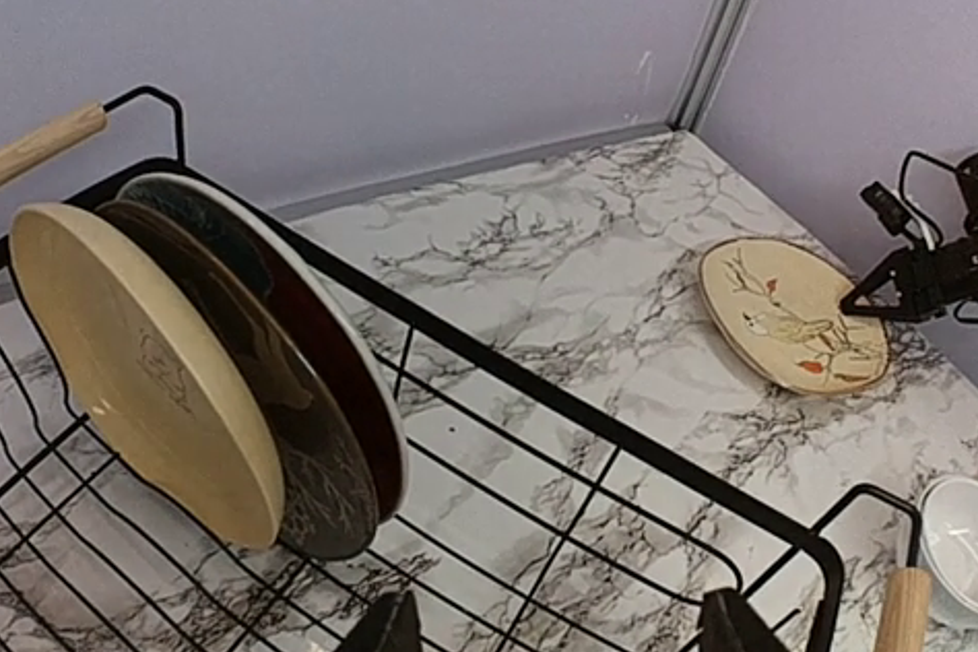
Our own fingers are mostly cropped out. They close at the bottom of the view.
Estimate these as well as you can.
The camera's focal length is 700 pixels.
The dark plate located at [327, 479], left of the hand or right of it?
left
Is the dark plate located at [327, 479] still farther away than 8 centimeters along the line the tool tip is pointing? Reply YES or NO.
YES.
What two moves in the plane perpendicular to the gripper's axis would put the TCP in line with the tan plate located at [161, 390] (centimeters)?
20.8 to the left; 10.7 down
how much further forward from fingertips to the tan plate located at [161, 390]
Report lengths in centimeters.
20.4
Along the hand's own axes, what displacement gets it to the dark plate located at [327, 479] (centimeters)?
10.2 to the left; 11.8 down; 15.9 forward
